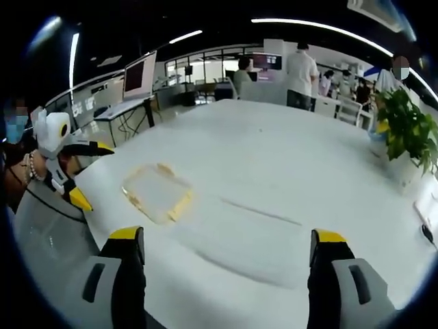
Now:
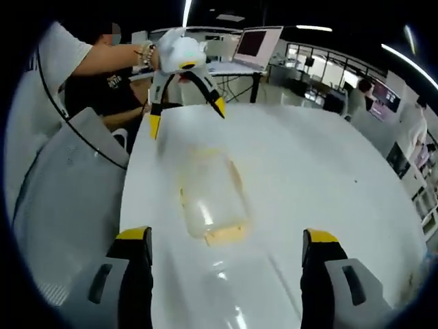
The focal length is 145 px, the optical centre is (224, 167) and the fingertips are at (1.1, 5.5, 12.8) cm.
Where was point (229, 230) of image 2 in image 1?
[182, 201]
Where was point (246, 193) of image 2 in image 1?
[180, 177]
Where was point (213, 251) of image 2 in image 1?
[181, 223]
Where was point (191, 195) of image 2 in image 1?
[142, 200]
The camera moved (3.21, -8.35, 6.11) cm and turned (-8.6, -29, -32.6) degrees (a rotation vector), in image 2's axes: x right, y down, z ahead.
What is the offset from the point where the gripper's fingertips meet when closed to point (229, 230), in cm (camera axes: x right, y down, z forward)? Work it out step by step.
Same point in image 1: (182, 201)
Lens distortion: small
With the camera's turn undone = (182, 201) rotated by (8.6, 29, 32.6) degrees = (248, 172)
Shift in y = 172 - 230 = -58 px
Pixels from centre = 172 - 167 = 5 px
Depth = (focal length * move down - pixels from centre * move ahead) / shift = (145 * (-8.35) - 5 * 6.11) / (-58) = (-1210.75 - 30.55) / (-58) = -1241.3 / (-58) = 21.4 cm
Right of the camera ≈ 0.9 cm
Down from the camera ≈ 10.0 cm
Offset = (right, down, depth) - fingertips = (0.9, 10.0, 21.4) - (1.1, 5.5, 12.8) = (-0.2, 4.5, 8.6) cm
Between the fingers? no
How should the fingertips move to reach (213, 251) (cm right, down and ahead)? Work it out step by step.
Same point in image 1: (181, 223)
Lens distortion: too large to triangulate
Depth ≈ 18.5 cm
Right of the camera ≈ -1.5 cm
Down from the camera ≈ 12.1 cm
Offset = (right, down, depth) - fingertips = (-1.5, 12.1, 18.5) - (1.1, 5.5, 12.8) = (-2.6, 6.6, 5.7) cm
Between the fingers? no
